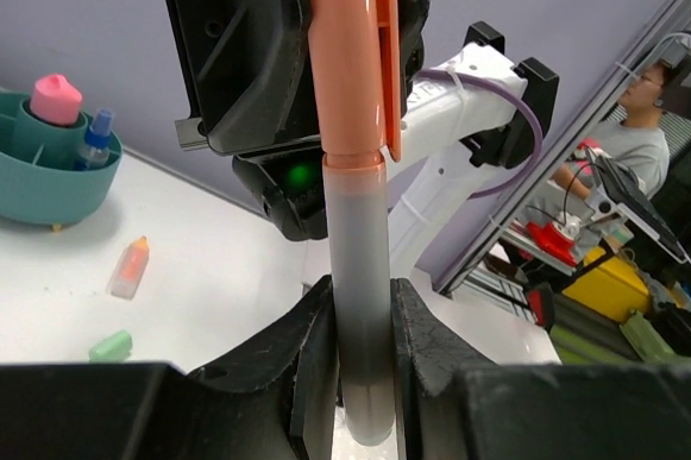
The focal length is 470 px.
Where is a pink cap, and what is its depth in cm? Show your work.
Location: (56, 101)
Opposite edges: (49, 123), (63, 76)
Apparent size = √((63 − 49)² + (123 − 76)²) = 49 px
Physical size ≈ 5.1 cm
Distance from the camera = focal length × physical size ÷ apparent size = 470 × 5.1 ÷ 49 = 48.9 cm
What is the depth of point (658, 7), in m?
0.705
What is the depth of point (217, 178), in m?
0.823
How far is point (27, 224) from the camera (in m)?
0.523
